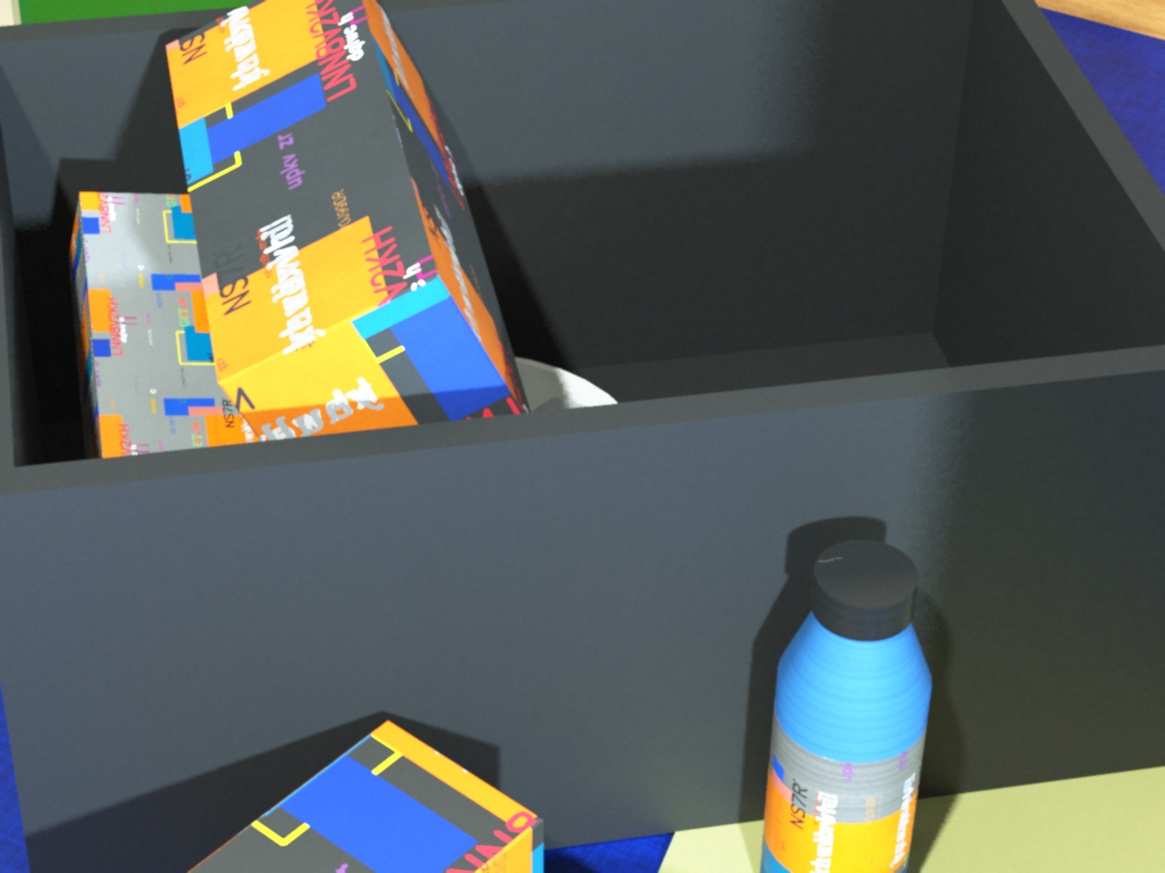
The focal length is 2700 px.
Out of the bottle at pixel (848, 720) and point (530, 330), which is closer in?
The bottle at pixel (848, 720).
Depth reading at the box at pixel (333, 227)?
0.808 meters.
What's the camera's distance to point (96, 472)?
0.750 meters.
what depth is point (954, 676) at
0.860 meters.
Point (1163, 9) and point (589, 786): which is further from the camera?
Point (1163, 9).
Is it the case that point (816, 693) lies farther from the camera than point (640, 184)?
No.
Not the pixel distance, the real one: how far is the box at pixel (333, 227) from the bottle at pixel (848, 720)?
0.211 meters.
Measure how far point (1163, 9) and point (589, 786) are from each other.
0.600 meters.
